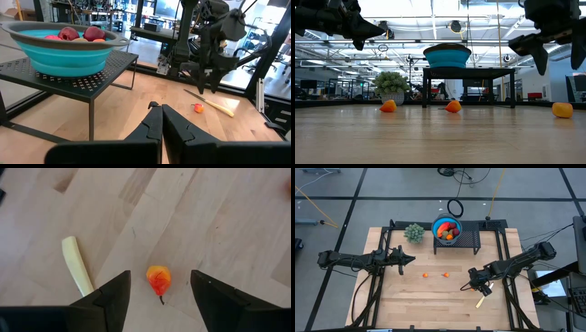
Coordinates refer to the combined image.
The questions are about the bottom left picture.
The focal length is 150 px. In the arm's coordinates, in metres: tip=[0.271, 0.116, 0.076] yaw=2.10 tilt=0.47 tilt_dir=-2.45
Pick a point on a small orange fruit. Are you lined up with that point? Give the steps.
Small orange fruit: at (158, 279)
Spot straight below the gripper: (159, 272)
Gap right in the picture ~ -0.001 m
Gap up in the picture ~ -0.008 m
Picture right, in the arm's axes = (cos(yaw), sin(yaw)) = (cos(2.10), sin(2.10)) = (-0.505, 0.863)
Picture up, in the arm's axes = (-sin(yaw), cos(yaw)) = (-0.863, -0.505)
Move = gap right * picture right + gap up * picture up = -0.001 * (-0.505, 0.863) + (-0.008) * (-0.863, -0.505) = (0.007, 0.003) m
Target = tip + move = (0.271, 0.116) + (0.007, 0.003) = (0.278, 0.119) m
Distance to move = sqrt(0.007**2 + 0.003**2) = 0.008 m
Lined up (within 0.02 m)? 0.008 < 0.02, so yes
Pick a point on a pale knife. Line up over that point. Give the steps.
Pale knife: at (76, 266)
Spot straight below the gripper: (159, 272)
Gap right in the picture ~ -0.103 m
Gap up in the picture ~ 0.007 m
Picture right, in the arm's axes = (cos(yaw), sin(yaw)) = (cos(2.10), sin(2.10)) = (-0.505, 0.863)
Picture up, in the arm's axes = (-sin(yaw), cos(yaw)) = (-0.863, -0.505)
Move = gap right * picture right + gap up * picture up = -0.103 * (-0.505, 0.863) + 0.007 * (-0.863, -0.505) = (0.046, -0.092) m
Target = tip + move = (0.271, 0.116) + (0.046, -0.092) = (0.317, 0.024) m
Distance to move = sqrt(0.046**2 + (-0.092)**2) = 0.103 m
Lined up before moving (within 0.02 m)? 0.103 >= 0.02, so no
